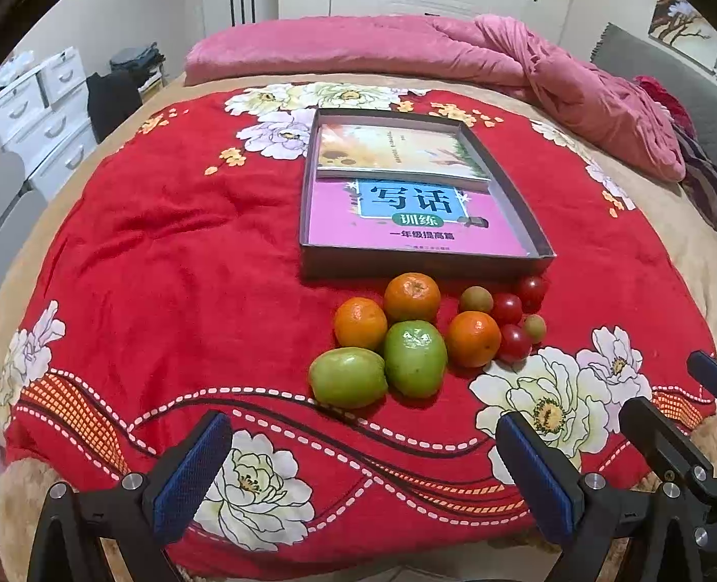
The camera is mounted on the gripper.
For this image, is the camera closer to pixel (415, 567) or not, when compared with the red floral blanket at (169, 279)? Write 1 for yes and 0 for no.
0
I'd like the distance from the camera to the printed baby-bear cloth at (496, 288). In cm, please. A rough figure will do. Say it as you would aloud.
not found
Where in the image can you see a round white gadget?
not in this picture
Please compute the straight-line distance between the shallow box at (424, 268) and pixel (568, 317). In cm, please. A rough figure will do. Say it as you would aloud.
fifteen centimetres
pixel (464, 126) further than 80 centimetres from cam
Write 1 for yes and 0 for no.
0
